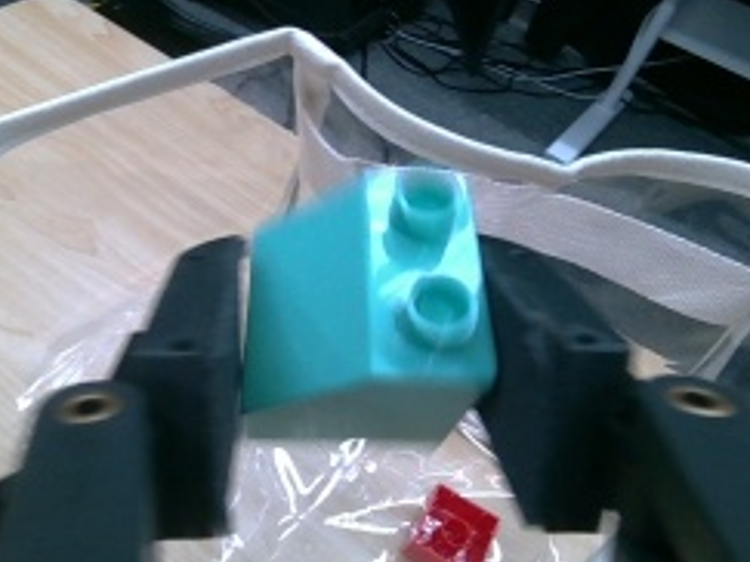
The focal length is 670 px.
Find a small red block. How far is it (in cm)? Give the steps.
Location: (452, 538)
Opposite edges: (417, 520), (486, 555)
Apparent size = √((486 - 417)² + (555 - 520)²) = 77 px
Real size ≈ 3.3 cm
Distance = focal length · real size / apparent size = 670 · 3.3 / 77 = 28.7 cm
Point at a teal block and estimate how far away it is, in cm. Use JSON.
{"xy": [365, 313], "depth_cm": 7.8}
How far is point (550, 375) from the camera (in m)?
0.071
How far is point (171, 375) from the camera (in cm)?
7.0
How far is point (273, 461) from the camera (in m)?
0.324
